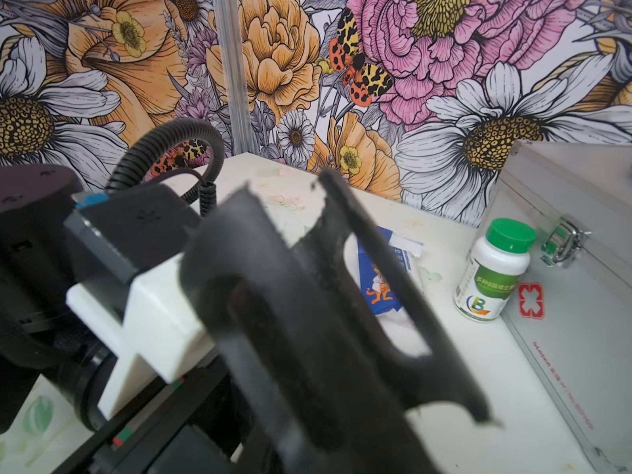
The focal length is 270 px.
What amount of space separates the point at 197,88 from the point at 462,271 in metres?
0.684

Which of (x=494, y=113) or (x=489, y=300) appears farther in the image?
(x=494, y=113)

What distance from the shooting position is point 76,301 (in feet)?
0.288

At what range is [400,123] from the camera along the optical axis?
1.687 ft

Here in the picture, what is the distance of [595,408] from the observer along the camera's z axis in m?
0.197

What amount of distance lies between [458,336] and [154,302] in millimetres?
303

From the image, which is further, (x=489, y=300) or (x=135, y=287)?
(x=489, y=300)

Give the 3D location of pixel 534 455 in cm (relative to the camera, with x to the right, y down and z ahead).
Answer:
(16.9, 15.7, 19.7)

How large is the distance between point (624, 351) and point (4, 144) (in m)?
0.805

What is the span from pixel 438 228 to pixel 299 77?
432 mm

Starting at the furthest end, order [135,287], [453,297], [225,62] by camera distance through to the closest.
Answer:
[225,62] → [453,297] → [135,287]

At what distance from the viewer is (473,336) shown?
0.282 meters

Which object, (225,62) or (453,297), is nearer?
(453,297)

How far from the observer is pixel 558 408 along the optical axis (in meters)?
0.224

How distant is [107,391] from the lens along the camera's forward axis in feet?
0.333

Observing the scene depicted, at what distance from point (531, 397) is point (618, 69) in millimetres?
384

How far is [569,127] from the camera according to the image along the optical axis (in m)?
0.378

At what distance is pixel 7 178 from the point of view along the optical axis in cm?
13.2

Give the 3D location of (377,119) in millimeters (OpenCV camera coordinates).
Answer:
(122, -216, 539)

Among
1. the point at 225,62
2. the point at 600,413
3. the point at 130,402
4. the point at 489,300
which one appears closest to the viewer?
the point at 130,402

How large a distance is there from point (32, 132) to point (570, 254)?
76.8cm

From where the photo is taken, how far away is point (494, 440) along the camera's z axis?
20.5 centimetres

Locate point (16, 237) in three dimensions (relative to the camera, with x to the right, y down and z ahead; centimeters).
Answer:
(-12.8, 0.0, 11.4)
